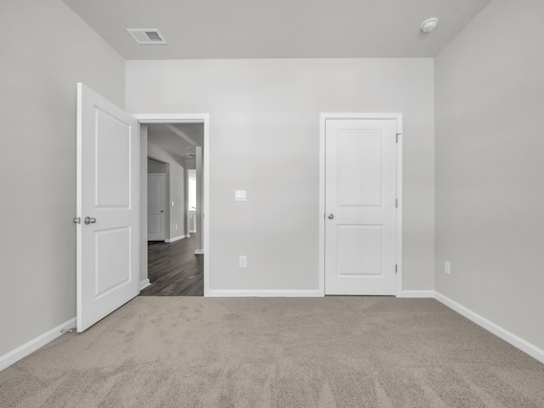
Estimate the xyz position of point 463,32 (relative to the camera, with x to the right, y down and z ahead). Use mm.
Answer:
(1783, -1602, 2279)

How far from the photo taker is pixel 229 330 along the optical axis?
2.04 m

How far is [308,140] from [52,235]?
2.43m

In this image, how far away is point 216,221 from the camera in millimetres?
2823

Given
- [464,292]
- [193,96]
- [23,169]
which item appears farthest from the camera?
[193,96]

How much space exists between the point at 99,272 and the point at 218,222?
1.15m

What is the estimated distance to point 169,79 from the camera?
2.85 m

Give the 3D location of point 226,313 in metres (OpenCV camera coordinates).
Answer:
(-0.43, 1.03, 2.36)

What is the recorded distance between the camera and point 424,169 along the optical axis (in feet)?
8.92

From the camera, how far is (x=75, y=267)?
2.17 meters

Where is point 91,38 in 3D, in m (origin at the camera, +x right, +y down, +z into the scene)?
(-1.66, -1.53, 2.37)

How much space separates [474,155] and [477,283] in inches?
44.1

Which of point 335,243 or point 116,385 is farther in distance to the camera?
point 335,243

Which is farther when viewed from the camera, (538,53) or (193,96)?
(193,96)

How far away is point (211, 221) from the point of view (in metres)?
2.82

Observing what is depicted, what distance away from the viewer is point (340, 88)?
2.77m

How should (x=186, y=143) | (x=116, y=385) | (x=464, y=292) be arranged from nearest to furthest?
(x=116, y=385)
(x=464, y=292)
(x=186, y=143)

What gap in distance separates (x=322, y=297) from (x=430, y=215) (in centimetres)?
150

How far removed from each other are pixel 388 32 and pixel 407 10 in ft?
0.87

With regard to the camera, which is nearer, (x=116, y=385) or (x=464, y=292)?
(x=116, y=385)

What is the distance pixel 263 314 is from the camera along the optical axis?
232 centimetres

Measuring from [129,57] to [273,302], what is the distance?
3.09 m

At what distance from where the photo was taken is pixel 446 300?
2480 mm
